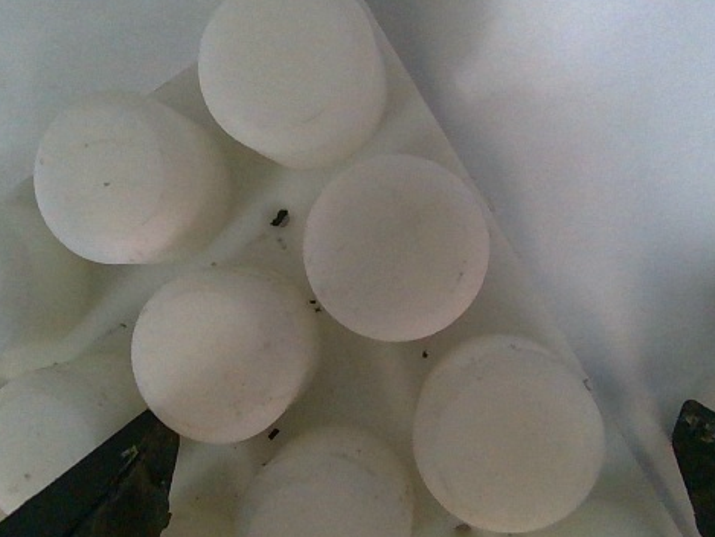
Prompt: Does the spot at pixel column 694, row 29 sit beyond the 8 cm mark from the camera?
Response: Yes

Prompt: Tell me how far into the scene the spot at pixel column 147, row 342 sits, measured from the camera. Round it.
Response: 9 cm

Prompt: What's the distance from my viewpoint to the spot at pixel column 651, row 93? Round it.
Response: 10 cm

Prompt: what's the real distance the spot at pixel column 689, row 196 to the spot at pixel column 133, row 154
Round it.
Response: 9 cm

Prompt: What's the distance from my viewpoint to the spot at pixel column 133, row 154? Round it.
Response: 9 cm

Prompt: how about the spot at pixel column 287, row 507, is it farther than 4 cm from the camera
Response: Yes

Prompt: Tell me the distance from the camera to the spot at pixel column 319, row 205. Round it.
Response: 8 cm

